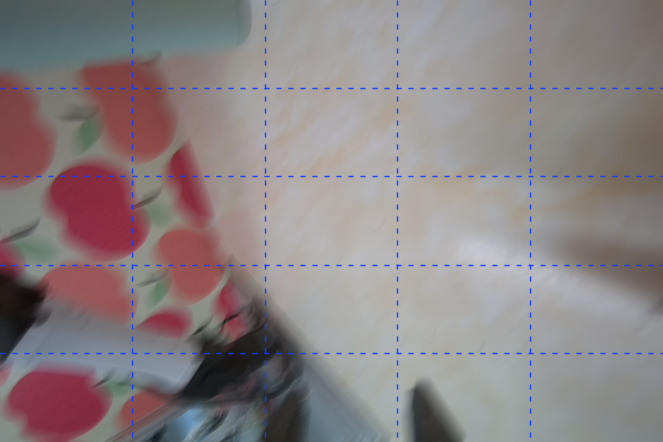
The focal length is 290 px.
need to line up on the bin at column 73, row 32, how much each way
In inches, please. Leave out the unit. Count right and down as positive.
[-6.4, -4.4]

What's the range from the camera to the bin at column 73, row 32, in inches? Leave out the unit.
6.6

